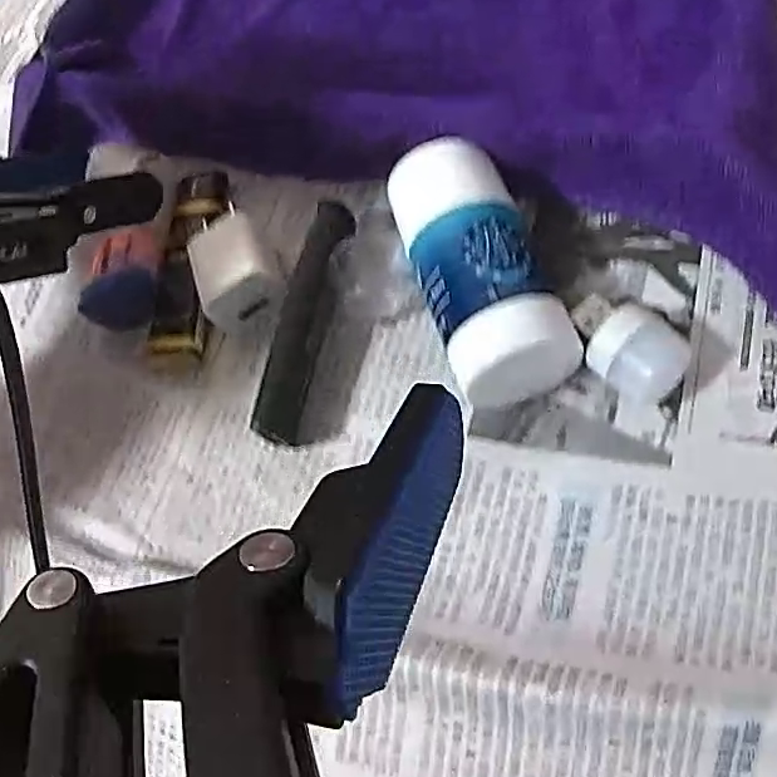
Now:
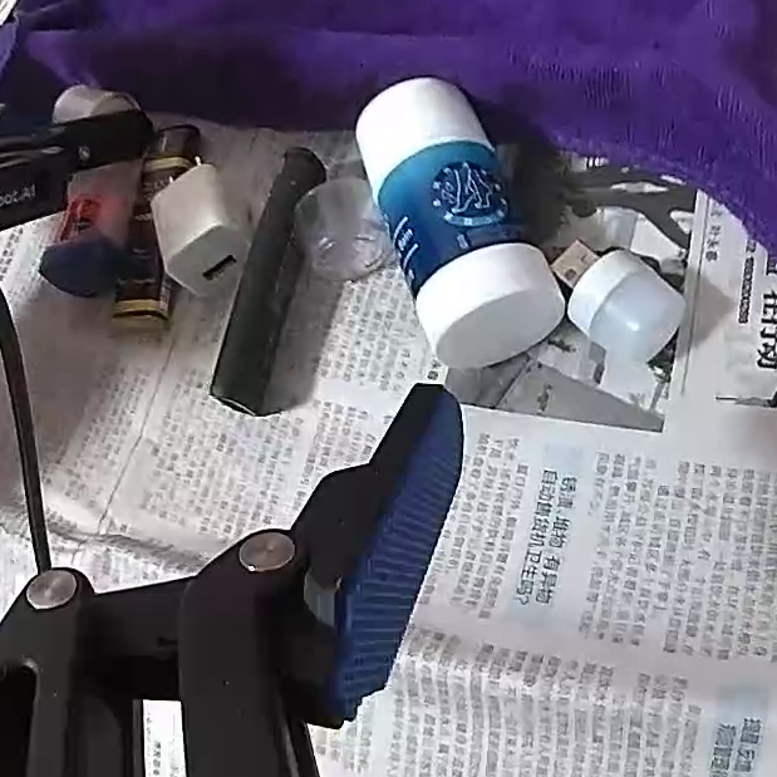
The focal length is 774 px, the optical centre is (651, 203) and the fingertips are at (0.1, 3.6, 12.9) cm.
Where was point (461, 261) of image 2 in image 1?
[488, 311]
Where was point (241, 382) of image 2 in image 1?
[277, 417]
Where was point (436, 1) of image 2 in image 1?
[455, 61]
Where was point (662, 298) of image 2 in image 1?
[672, 346]
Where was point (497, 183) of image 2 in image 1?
[521, 239]
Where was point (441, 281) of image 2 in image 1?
[470, 329]
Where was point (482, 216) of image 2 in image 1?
[509, 270]
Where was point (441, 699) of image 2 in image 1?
[469, 708]
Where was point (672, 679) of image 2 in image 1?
[680, 687]
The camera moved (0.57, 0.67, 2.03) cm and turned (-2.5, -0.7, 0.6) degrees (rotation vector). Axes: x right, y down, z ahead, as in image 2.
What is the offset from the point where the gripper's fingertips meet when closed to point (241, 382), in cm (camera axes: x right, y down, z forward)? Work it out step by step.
In image 1: (277, 417)
Lens distortion: too large to triangulate
Depth ≈ 18.9 cm
Right of the camera ≈ -11.4 cm
Down from the camera ≈ 5.0 cm
From the fingertips = (right, down, depth) − fingertips = (-11.4, 5.0, 18.9) − (0.1, 3.6, 12.9) = (-11.5, 1.4, 6.0) cm
Between the fingers? no
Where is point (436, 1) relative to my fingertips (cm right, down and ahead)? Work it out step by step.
In image 1: (455, 61)
Lens distortion: too large to triangulate
Depth ≈ 26.4 cm
Right of the camera ≈ -7.7 cm
Down from the camera ≈ -7.2 cm
From the fingertips = (right, down, depth) − fingertips = (-7.7, -7.2, 26.4) − (0.1, 3.6, 12.9) = (-7.8, -10.8, 13.5) cm
Between the fingers? no
